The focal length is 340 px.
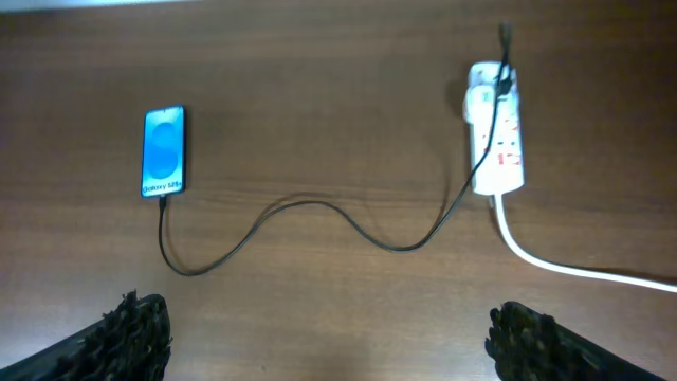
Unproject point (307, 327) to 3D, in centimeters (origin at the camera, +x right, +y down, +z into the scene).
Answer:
(-3.9, 19.3, 47.9)

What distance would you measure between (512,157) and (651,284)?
0.767 ft

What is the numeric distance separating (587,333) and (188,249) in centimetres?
56.8

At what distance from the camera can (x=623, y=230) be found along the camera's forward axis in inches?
18.37

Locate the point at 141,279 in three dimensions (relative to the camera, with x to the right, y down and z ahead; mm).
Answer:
(-301, 140, 528)

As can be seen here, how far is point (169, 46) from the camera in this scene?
0.66 metres

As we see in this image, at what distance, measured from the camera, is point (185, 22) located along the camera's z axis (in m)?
0.67

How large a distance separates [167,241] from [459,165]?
1.542 ft

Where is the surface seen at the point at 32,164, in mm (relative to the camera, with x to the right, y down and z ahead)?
(-549, -45, 616)

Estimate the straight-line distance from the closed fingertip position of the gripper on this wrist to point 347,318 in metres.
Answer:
0.41

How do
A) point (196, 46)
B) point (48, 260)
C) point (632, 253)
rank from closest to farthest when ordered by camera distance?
point (632, 253)
point (48, 260)
point (196, 46)

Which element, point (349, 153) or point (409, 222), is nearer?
point (409, 222)

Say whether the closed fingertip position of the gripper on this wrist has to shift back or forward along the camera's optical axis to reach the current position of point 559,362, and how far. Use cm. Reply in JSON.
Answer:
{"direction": "back", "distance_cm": 2.4}

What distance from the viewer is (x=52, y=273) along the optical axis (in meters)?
0.55

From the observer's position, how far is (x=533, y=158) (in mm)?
510

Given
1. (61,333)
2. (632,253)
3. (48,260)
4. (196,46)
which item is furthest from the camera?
(196,46)

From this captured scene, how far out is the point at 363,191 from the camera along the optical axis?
52.7 centimetres

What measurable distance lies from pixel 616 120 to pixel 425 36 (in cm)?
32.2

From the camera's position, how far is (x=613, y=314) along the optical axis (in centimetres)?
43.9

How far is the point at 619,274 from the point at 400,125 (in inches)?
14.24

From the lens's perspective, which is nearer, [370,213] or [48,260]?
[370,213]

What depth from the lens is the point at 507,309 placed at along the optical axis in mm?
93

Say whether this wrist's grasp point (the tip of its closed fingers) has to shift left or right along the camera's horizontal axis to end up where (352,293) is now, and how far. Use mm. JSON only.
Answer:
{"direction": "right", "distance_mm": 25}

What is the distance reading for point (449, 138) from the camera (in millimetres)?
536

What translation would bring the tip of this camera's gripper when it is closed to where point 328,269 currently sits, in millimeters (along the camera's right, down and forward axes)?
(-10, 81, 404)

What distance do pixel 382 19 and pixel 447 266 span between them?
44.2 cm
